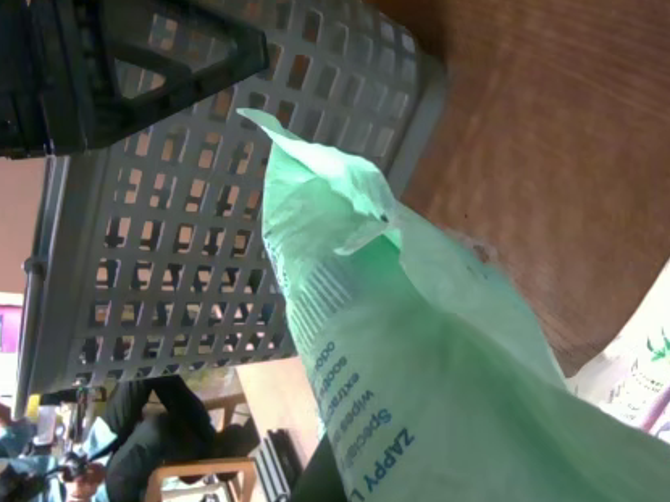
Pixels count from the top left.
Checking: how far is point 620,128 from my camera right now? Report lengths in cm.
30.0cm.
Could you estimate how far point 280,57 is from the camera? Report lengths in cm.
35.9cm.
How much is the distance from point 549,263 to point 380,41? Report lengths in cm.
21.1cm.
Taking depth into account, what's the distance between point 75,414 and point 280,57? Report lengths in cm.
193.2cm.
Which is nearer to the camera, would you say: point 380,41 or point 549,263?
Point 549,263.
